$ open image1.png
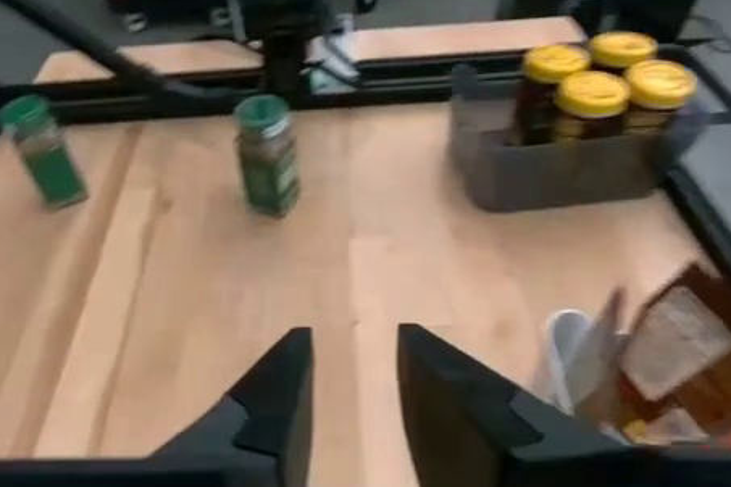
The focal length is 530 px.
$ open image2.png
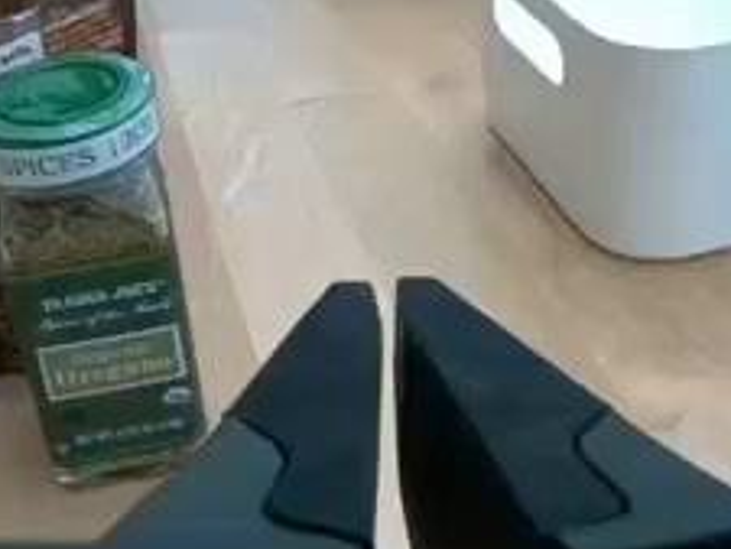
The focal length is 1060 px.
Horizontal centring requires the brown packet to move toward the right.
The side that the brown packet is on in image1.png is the right.
